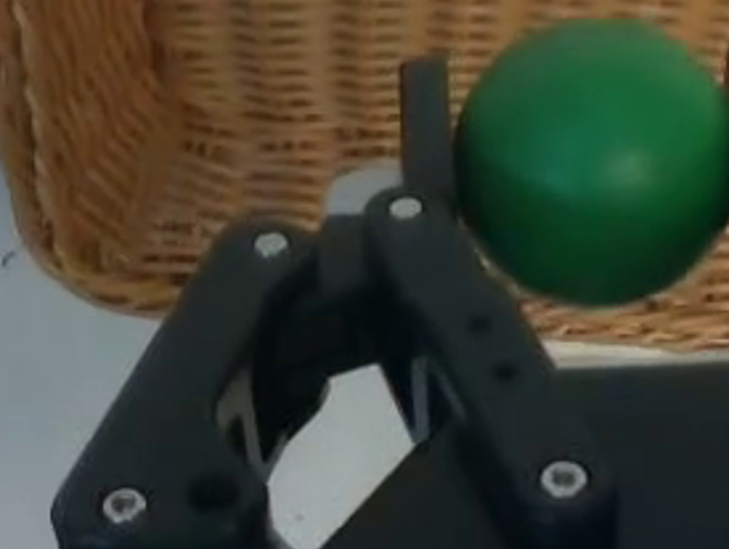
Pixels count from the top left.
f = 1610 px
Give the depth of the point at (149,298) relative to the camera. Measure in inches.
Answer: 17.3
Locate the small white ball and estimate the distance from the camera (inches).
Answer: No small white ball in view
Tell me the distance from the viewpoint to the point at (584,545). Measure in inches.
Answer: 5.2
